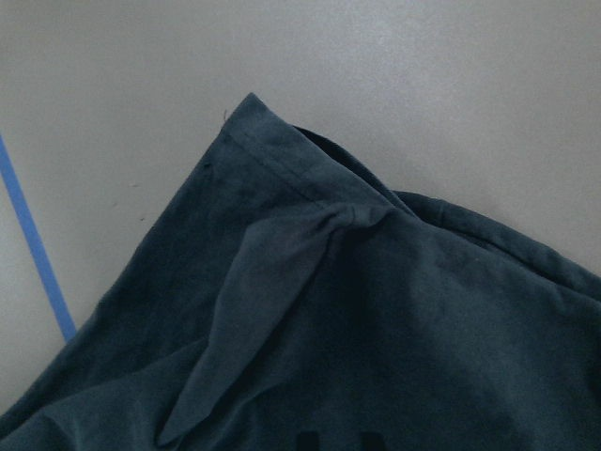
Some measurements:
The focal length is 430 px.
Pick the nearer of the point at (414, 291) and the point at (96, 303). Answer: point at (414, 291)
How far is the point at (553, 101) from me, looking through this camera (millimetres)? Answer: 216
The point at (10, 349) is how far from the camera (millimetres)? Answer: 267
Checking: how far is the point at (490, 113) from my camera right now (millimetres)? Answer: 221
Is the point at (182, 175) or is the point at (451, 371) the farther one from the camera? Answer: point at (182, 175)
